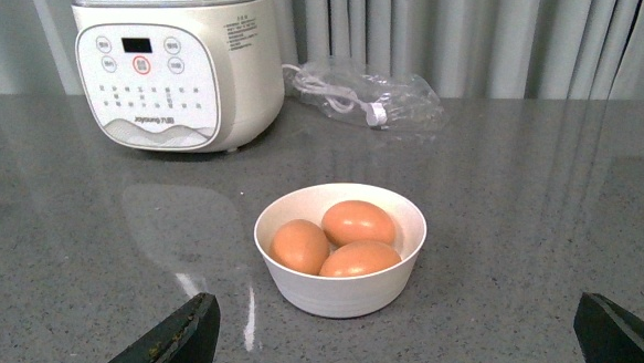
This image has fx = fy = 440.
Does the ray from the fingers go within 4cm of the egg @ (360, 257)? True or false?
=> False
Still short of the white bowl @ (322, 296) after the jaws advance 24cm straight ahead? True or false?
=> False
Q: lateral offset of the white bowl @ (322, 296) from the end effector's fingertips. Use a full sentence.
=> Centering the tool tip on the white bowl @ (322, 296) calls for a sideways translation of 2.8cm left.
